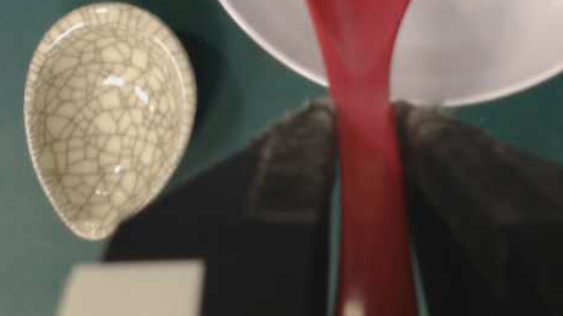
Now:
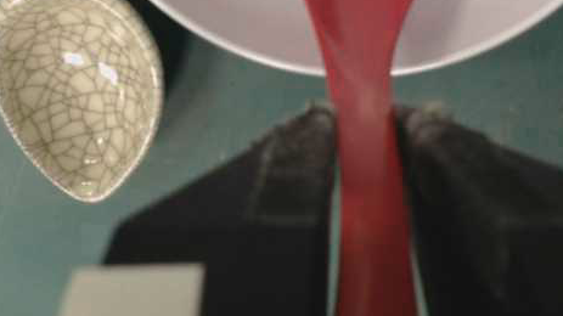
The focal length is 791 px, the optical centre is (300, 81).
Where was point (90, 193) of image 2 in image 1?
[92, 231]
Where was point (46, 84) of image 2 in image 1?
[72, 118]
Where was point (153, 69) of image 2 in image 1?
[187, 106]
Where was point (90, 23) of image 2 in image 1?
[130, 64]
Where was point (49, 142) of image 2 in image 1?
[62, 174]
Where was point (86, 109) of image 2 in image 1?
[103, 150]
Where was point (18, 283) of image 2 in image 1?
out of view
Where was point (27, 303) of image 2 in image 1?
out of view
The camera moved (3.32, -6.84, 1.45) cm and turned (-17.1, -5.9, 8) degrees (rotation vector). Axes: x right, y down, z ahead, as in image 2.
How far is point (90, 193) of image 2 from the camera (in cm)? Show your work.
Same point in image 1: (92, 231)
Lens distortion: small
Without the rotation = (92, 231) rotated by (17.1, 5.9, -8) degrees = (186, 14)
Parallax in y = 14 − 193 = -179 px
Pixels from centre = 14 − 81 = -67 px
Depth = (focal length × move down − pixels from centre × move ahead) / parallax = (791 × (-6.84) − (-67) × 1.45) / (-179) = (-5410.44 − (-97.15)) / (-179) = -5313.29 / (-179) = 29.7 cm
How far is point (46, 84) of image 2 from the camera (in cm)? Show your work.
Same point in image 1: (72, 118)
Lens distortion: small
Without the rotation = (72, 118) rotated by (17.1, 5.9, -8) degrees = (144, -93)
Parallax in y = -93 − 84 = -177 px
Pixels from centre = -93 − 81 = -174 px
Depth = (focal length × move down − pixels from centre × move ahead) / parallax = (791 × (-6.84) − (-174) × 1.45) / (-177) = (-5410.44 − (-252.3)) / (-177) = -5158.14 / (-177) = 29.1 cm
